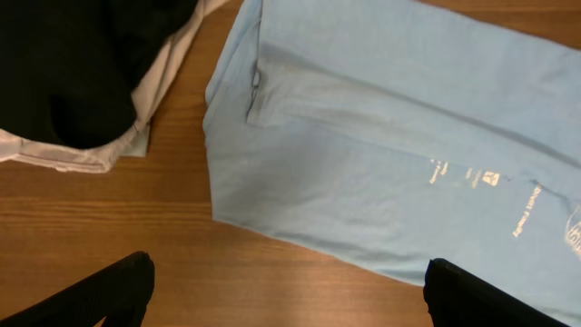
Must the end effector translate rightward to align with the black garment seen at <82, 45>?
=> no
Must the end effector translate rightward to align with the beige cloth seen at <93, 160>?
=> no
The black garment seen at <82, 45>: still ahead of the fingertips after they advance 30 centimeters in the direction they face?
=> no
Checking: how far is the beige cloth from my camera right now in cm?
=> 23.5
Up or down, and how much, to bring the fingers in line with the black garment seen at <82, 45> in the wrist camera picture in cm? Positive means up.
=> +5.8
